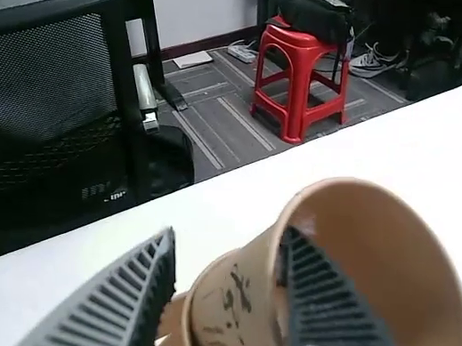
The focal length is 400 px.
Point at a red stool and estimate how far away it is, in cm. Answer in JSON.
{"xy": [301, 49], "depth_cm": 160.7}
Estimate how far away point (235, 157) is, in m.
1.741
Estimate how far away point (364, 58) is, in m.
2.252
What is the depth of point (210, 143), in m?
1.828
